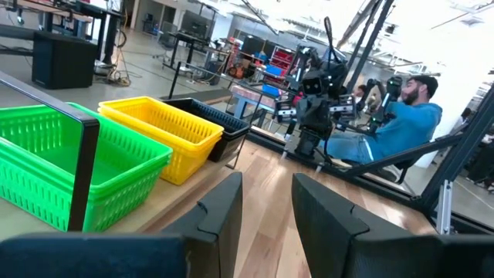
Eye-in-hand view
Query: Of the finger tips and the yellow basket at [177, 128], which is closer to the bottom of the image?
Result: The finger tips are closer to the bottom edge than the yellow basket at [177, 128].
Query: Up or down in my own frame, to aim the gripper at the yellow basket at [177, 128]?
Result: You'd move down.
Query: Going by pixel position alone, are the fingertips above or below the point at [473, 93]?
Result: In the image, the fingertips are below the point at [473, 93].
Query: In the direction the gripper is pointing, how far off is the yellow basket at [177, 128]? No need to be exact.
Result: 31 cm or so.
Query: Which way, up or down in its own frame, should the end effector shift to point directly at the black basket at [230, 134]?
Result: Move the gripper down.
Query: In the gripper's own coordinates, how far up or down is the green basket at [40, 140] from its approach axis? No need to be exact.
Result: Move 4 cm down.
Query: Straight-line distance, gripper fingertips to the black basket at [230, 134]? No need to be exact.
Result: About 35 cm.
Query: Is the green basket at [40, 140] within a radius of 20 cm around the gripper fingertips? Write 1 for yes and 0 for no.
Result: 0
